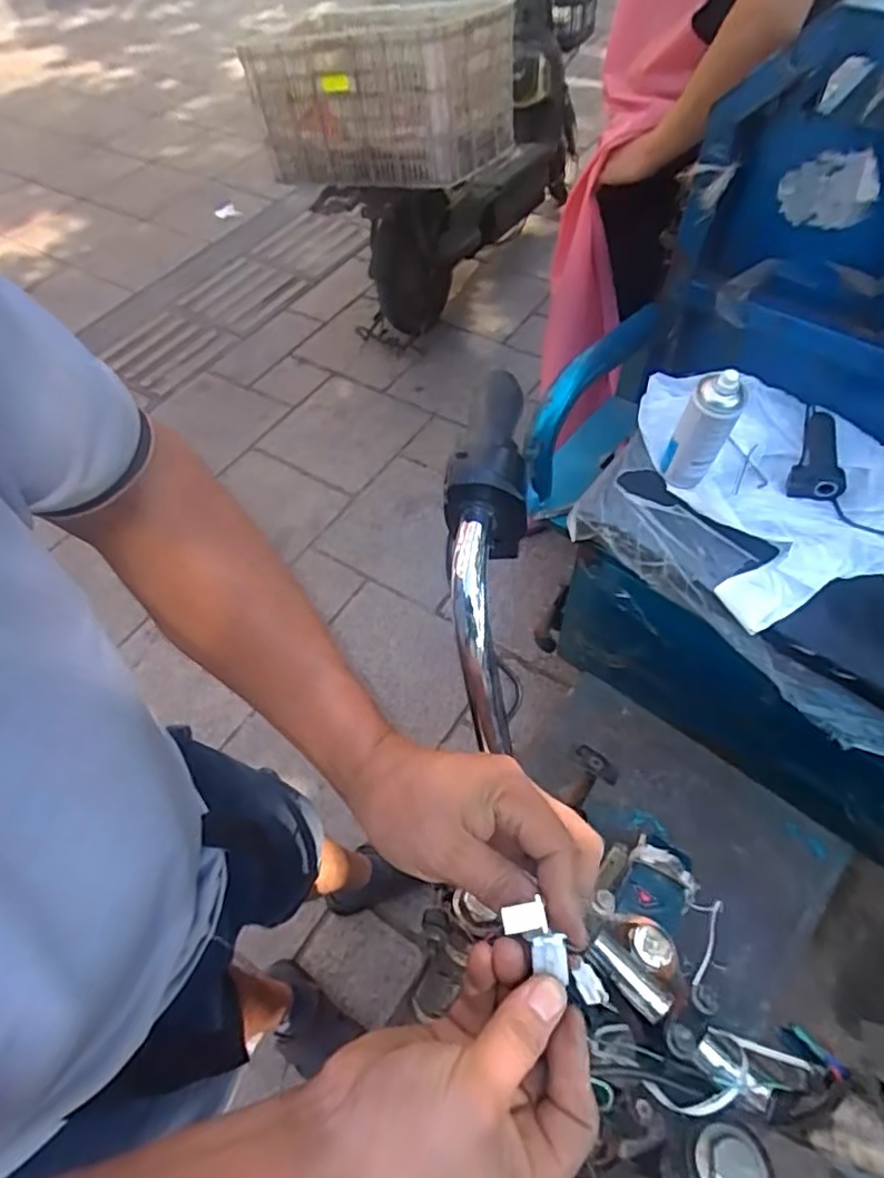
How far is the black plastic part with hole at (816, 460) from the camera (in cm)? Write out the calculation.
Endpoints: (825, 410), (798, 499)
Real span ≈ 12.9 cm
Apparent span = sqrt((825 - 798)^2 + (499 - 410)^2) = 93 px
Focal length ≈ 650 px
Depth = focal length * real span / apparent span = 650 * 12.9 / 93 = 90.2 cm
